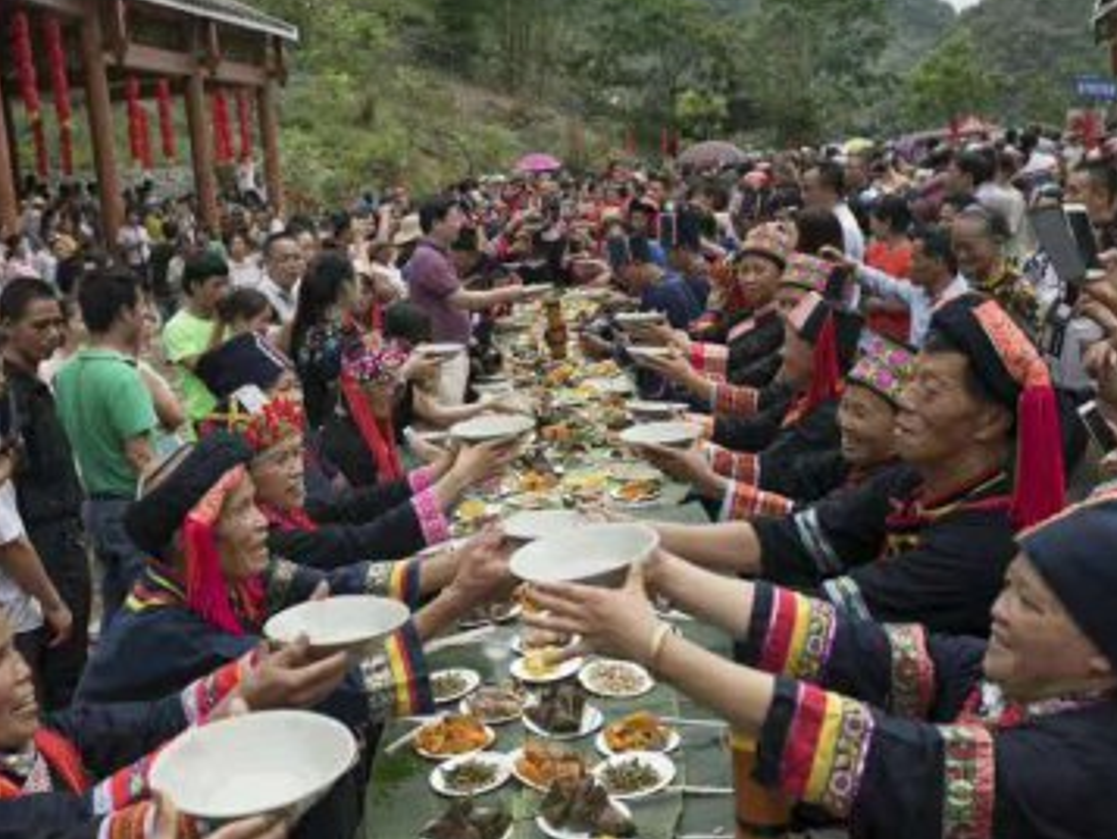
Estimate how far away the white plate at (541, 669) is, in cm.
433.6
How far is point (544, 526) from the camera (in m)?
3.141
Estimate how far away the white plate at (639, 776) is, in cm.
364.3
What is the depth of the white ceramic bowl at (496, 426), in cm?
457.4
